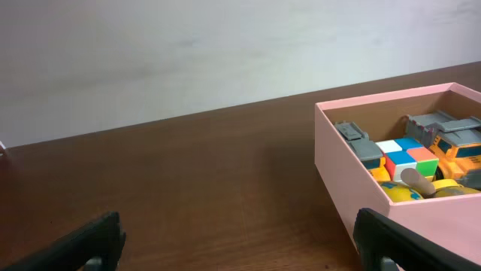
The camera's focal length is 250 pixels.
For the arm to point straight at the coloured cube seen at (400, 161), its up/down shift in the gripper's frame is 8.0 cm down.
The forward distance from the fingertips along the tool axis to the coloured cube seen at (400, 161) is 17.2 cm.
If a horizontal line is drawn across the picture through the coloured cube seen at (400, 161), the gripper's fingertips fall below it.
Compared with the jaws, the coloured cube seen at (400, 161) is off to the right.
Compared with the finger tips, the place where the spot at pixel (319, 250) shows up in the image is lower.
